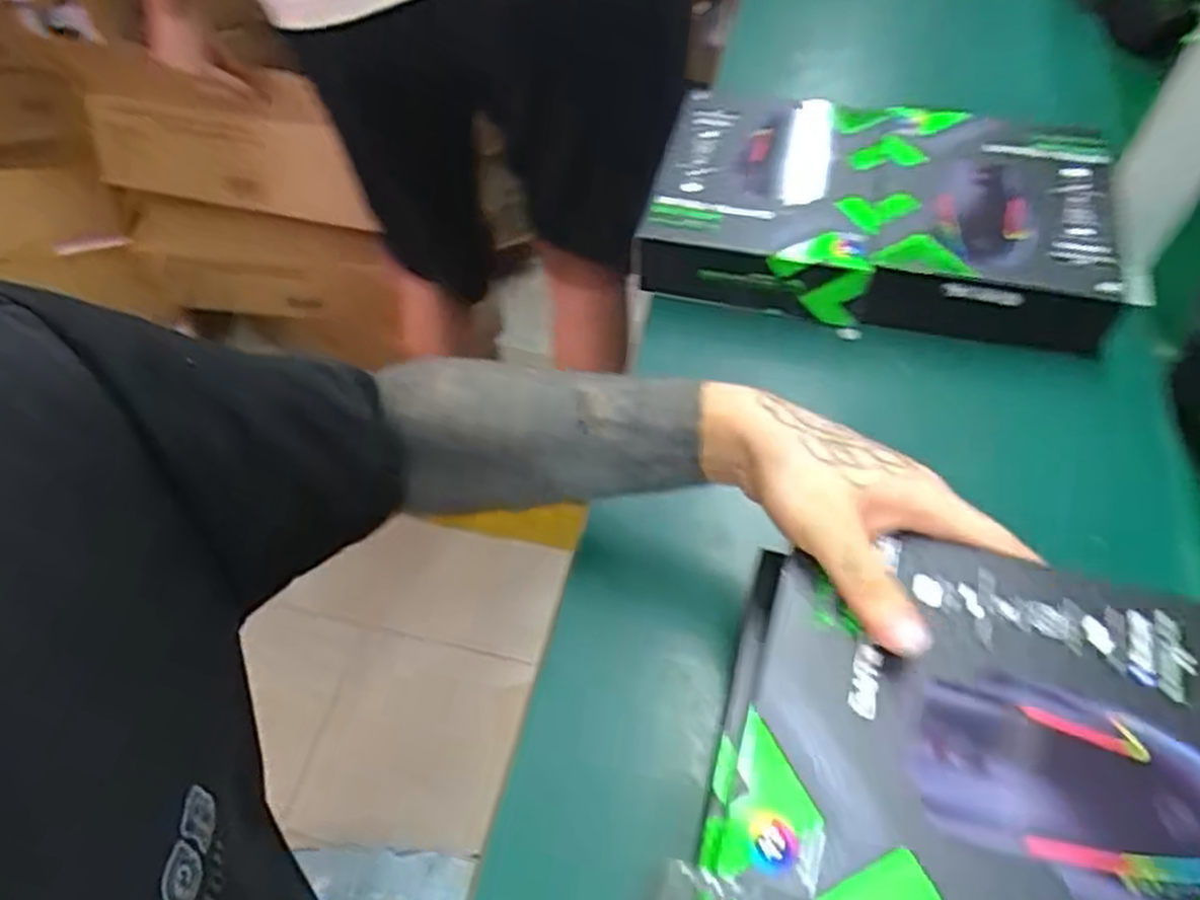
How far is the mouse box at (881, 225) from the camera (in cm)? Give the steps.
Opposite edges: (638, 231), (1121, 269)
Physical size ≈ 35.3 cm
Apparent size = √((1121 - 638)² + (269 - 231)²) = 484 px
Focal length ≈ 800 px
Distance = focal length · physical size / apparent size = 800 · 35.3 / 484 = 58.3 cm
